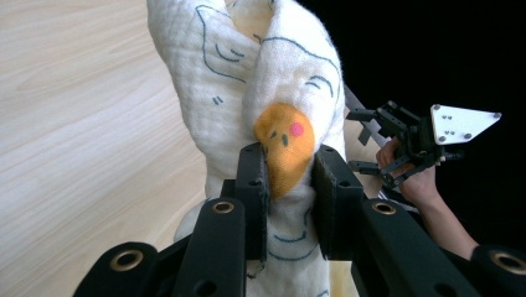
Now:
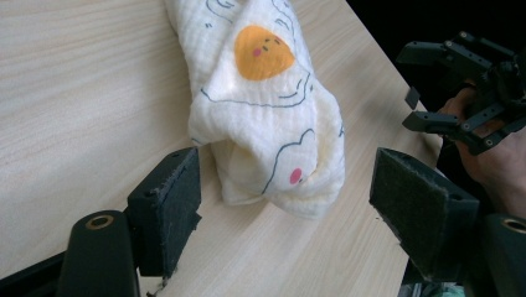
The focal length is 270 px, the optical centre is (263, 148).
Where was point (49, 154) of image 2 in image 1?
[129, 211]
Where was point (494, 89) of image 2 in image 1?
[404, 142]
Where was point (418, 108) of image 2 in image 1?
[369, 144]
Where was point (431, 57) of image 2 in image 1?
[365, 117]
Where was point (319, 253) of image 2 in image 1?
hidden
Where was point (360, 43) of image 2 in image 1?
hidden
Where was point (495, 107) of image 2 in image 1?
[402, 155]
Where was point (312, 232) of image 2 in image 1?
hidden
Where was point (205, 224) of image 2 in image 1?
hidden
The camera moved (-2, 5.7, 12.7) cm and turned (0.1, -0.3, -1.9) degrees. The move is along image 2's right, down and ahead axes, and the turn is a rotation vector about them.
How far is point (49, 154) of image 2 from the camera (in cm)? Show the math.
In image 1: (129, 211)
Lens distortion: small
Corrected for the turn = (129, 211) rotated by (-0.1, 0.3, 1.9) degrees = (129, 207)
Disparity in x = 129 - 49 = 80 px
Pixels from centre = 129 - 263 = -134 px
Depth = (focal length · move right - pixels from centre · move ahead) / disparity = (270 · (-2) - (-134) · 12.7) / 80 = (-540 - (-1701.8)) / 80 = 1161.8 / 80 = 14.5 cm
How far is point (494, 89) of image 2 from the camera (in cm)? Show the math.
In image 1: (404, 142)
Lens distortion: small
Corrected for the turn = (404, 142) rotated by (-0.1, 0.3, 1.9) degrees = (406, 147)
Disparity in x = 406 - 494 = -88 px
Pixels from centre = 406 - 263 = 143 px
Depth = (focal length · move right - pixels from centre · move ahead) / disparity = (270 · (-2) - 143 · 12.7) / (-88) = (-540 - 1816.1) / (-88) = -2356.1 / (-88) = 26.8 cm
